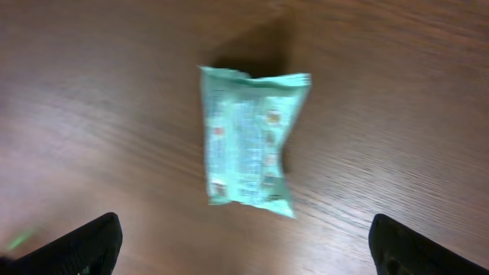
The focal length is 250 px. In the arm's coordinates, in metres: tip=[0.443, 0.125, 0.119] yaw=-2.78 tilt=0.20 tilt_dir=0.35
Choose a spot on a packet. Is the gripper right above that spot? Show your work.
Packet: at (252, 105)
Spot straight below the gripper: (268, 134)
Gap right in the picture ≈ -0.012 m
Gap up in the picture ≈ 0.020 m
Picture right, in the arm's axes = (cos(yaw), sin(yaw)) = (cos(-2.78), sin(-2.78)) = (-0.935, -0.354)
Picture up, in the arm's axes = (-sin(yaw), cos(yaw)) = (0.354, -0.935)
Move = gap right × picture right + gap up × picture up = -0.012 × (-0.935, -0.354) + 0.020 × (0.354, -0.935) = (0.018, -0.014) m
New position = tip + move = (0.443, 0.125) + (0.018, -0.014) = (0.461, 0.111) m
Length of the move = √(0.018² + (-0.014)²) = 0.023 m
Lined up (within 0.02 m)? 0.023 ≥ 0.02, so no
